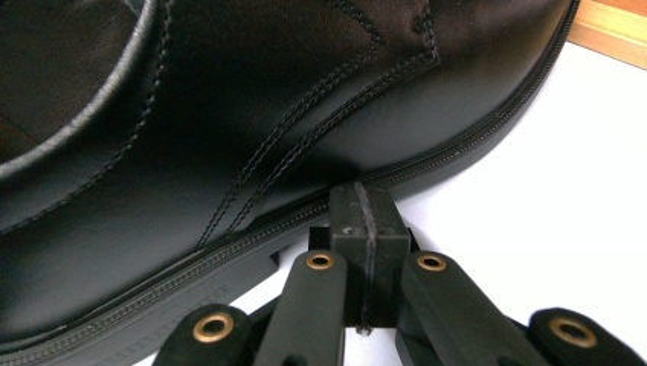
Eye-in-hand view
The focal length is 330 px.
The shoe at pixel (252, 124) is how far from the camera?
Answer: 0.068 meters
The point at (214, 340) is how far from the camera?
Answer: 0.053 meters
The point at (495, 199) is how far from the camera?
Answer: 0.126 meters
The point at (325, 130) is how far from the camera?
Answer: 0.079 meters
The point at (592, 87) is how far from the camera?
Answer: 0.145 meters
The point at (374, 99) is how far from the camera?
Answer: 0.081 meters
